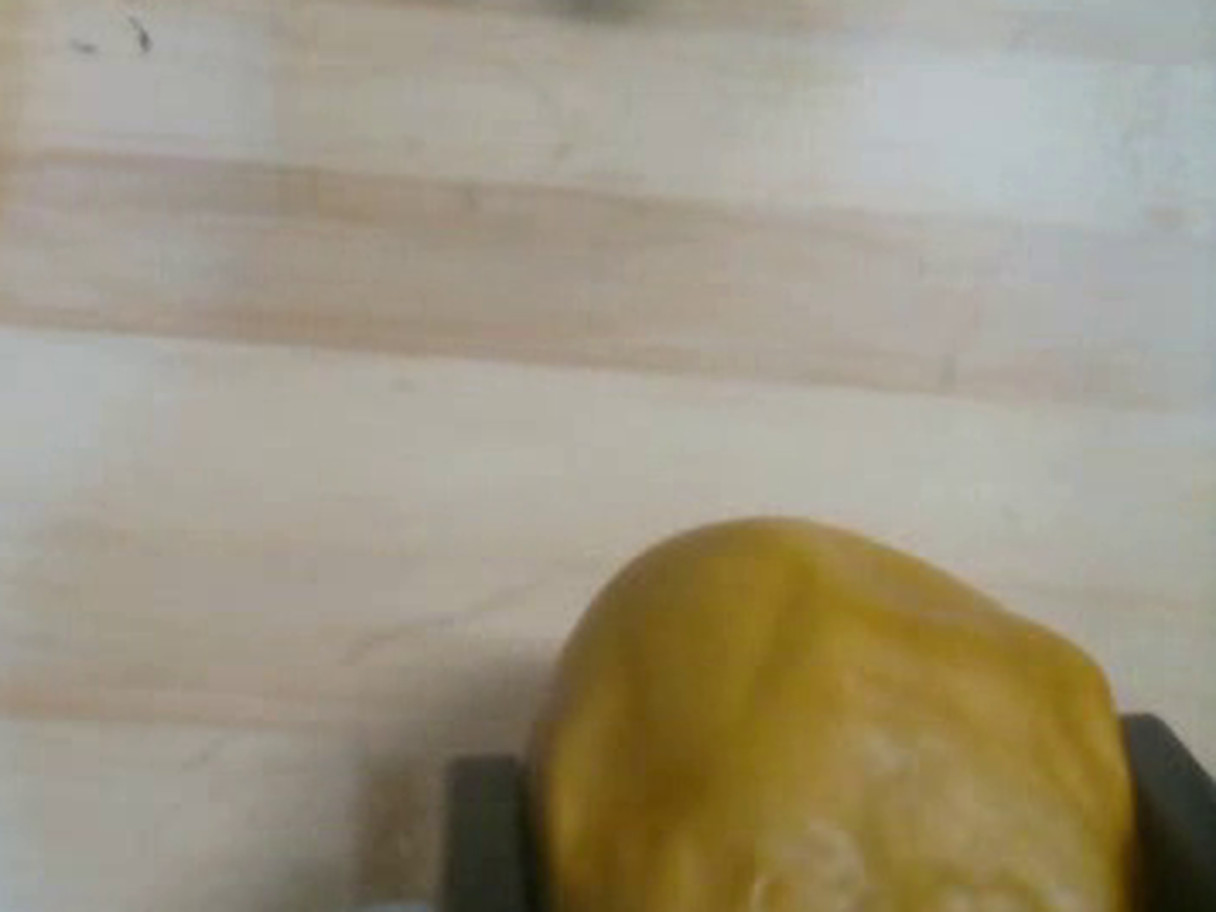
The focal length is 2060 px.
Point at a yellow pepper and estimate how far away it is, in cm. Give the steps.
Location: (831, 794)
Endpoints: (545, 867), (1130, 823)
Apparent size = √((1130 - 545)² + (867 - 823)²) = 587 px
Actual size ≈ 4.5 cm
Distance from the camera = focal length · actual size / apparent size = 2060 · 4.5 / 587 = 15.8 cm
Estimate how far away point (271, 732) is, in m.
0.240
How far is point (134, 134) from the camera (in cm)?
25.5
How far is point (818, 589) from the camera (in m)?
0.171
